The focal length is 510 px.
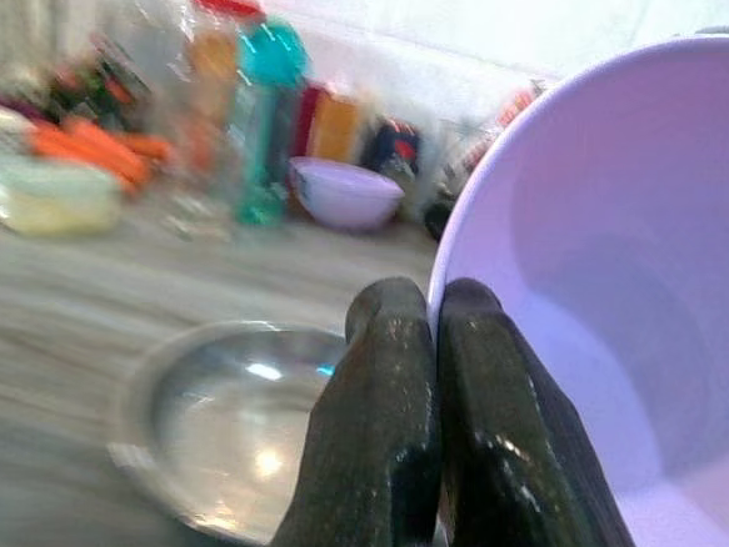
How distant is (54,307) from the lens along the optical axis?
0.321 m

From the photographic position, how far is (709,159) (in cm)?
11.5

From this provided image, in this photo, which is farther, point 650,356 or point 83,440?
point 83,440

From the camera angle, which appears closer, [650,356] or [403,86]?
[650,356]

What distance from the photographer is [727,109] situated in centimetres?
10.5

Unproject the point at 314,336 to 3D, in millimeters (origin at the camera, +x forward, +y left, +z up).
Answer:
(293, 29, -36)

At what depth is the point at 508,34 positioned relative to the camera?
71.9 centimetres

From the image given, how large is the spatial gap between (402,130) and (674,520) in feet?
2.147

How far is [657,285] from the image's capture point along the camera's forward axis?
0.430 ft

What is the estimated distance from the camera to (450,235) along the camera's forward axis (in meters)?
0.090

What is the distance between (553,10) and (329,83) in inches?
13.38

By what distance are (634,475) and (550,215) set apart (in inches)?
2.87

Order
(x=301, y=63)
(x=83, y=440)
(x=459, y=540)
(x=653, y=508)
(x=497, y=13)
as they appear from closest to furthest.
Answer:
(x=459, y=540) < (x=653, y=508) < (x=83, y=440) < (x=301, y=63) < (x=497, y=13)

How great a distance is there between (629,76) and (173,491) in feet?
0.599

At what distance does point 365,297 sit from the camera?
0.285 feet

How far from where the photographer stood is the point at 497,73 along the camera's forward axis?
0.736 metres

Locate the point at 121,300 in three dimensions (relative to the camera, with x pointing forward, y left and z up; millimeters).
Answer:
(350, 166, -18)

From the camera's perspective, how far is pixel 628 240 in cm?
12.8

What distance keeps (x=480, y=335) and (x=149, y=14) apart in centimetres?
87.1

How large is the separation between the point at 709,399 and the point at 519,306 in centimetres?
6.2

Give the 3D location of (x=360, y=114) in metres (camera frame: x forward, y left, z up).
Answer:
(0.721, 0.005, 0.227)

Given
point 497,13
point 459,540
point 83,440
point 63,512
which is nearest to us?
point 459,540

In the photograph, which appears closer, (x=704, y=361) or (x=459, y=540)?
(x=459, y=540)
